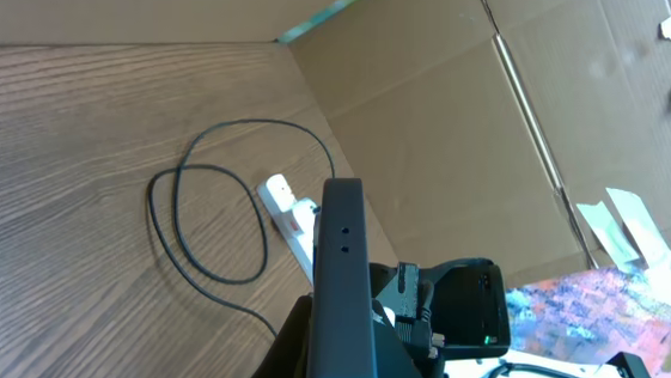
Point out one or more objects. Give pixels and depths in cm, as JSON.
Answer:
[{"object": "cardboard wall", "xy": [441, 95], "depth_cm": 89.6}, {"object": "socket", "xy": [287, 207], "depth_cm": 66.1}]

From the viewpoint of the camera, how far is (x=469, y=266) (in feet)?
0.913

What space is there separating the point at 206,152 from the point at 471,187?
64.0cm

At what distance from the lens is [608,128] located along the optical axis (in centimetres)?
80.8

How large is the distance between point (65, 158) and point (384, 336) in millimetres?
435

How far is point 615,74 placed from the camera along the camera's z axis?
2.535 feet

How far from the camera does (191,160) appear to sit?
549mm

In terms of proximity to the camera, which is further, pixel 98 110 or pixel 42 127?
pixel 98 110

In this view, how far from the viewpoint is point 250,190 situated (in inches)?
24.97

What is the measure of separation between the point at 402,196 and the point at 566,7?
1.795 ft

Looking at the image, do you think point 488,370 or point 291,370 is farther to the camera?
point 488,370

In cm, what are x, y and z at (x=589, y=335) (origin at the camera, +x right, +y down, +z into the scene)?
(65.2, 37.7, 98.2)

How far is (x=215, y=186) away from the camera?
57.0cm

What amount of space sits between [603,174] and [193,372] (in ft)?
2.905

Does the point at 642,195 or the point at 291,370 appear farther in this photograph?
the point at 642,195

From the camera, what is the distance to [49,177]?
37.9 cm

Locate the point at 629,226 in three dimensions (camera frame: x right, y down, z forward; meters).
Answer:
(0.668, 0.086, 0.859)

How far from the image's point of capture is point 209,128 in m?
0.605
